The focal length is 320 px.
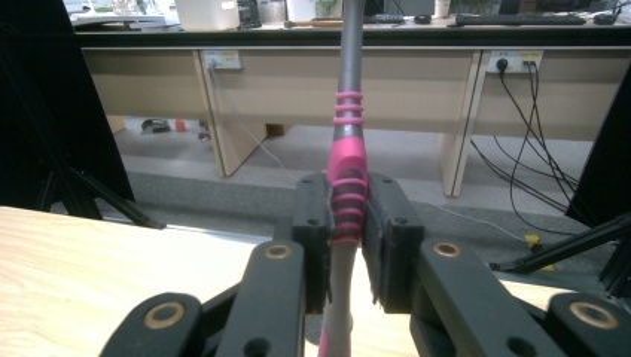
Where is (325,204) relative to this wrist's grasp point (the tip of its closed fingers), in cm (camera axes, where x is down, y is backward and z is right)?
(0.0, 2.7, -0.6)

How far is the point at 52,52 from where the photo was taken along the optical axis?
108.5 cm

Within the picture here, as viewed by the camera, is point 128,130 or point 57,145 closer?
point 57,145

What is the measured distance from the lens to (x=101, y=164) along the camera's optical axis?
4.301 ft

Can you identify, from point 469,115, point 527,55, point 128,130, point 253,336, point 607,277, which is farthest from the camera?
point 128,130

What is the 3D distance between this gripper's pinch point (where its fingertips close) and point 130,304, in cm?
31.2

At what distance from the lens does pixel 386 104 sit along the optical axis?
1.411 m

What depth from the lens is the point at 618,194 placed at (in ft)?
3.268

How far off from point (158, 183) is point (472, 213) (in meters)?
1.620

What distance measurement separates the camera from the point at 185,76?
1.550 metres

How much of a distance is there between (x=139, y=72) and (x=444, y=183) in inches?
63.99

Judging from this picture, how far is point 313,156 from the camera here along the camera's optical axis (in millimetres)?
1983

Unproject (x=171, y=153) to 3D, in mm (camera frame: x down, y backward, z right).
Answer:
(-162, -2095, -929)

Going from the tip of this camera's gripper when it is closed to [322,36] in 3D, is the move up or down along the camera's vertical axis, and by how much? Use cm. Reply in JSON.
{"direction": "up", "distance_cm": 38.9}

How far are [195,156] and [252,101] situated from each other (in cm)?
70.7

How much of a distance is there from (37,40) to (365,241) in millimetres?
1430

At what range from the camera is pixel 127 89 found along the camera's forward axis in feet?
5.469

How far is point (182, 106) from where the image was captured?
1644mm

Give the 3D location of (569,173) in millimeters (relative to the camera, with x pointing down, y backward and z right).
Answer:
(-28, -1617, 1279)

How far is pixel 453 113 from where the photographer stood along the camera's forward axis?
4.491 ft

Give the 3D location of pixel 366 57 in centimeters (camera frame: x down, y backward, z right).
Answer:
(-49.9, -132.4, 21.2)

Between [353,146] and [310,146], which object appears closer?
[353,146]

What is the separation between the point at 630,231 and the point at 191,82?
1.745m

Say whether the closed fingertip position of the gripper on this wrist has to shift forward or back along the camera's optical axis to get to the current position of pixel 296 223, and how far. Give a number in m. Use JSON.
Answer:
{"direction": "back", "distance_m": 0.036}

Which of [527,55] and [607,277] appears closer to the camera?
[607,277]

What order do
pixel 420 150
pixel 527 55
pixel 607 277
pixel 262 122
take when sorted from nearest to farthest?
pixel 607 277 < pixel 527 55 < pixel 262 122 < pixel 420 150
